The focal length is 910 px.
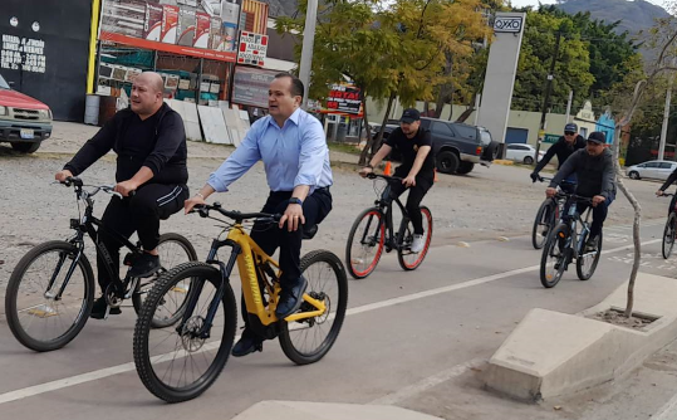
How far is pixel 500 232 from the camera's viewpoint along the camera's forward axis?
16141 mm

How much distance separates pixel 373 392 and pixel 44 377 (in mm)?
2099

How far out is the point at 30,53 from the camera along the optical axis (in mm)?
24921

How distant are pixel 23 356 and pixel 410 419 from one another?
2.61 metres

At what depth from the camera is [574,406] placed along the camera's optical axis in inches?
244

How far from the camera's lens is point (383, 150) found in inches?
405

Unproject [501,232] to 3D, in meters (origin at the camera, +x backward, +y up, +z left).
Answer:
(-16.16, -0.39, -2.78)

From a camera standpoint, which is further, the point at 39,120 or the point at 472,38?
the point at 472,38

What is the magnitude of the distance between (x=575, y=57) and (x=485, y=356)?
7693 cm

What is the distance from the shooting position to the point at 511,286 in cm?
1065

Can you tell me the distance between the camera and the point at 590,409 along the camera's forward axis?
618cm

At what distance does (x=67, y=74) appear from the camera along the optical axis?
26270mm

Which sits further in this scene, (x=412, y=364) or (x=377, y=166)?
(x=377, y=166)

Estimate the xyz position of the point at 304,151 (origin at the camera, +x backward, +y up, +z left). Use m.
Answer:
(-5.81, 0.37, 0.22)

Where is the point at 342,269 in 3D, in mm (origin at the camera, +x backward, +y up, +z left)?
(-6469, -421, -23)

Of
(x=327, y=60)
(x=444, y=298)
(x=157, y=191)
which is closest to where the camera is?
(x=157, y=191)

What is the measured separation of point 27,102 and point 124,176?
11.5 m

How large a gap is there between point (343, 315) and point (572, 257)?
5.39 m

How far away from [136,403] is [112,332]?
1423 mm

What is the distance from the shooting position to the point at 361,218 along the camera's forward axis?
978 centimetres

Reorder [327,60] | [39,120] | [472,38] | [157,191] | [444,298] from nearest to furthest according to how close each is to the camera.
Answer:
1. [157,191]
2. [444,298]
3. [39,120]
4. [327,60]
5. [472,38]

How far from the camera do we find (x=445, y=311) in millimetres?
8787

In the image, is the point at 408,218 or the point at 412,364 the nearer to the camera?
the point at 412,364
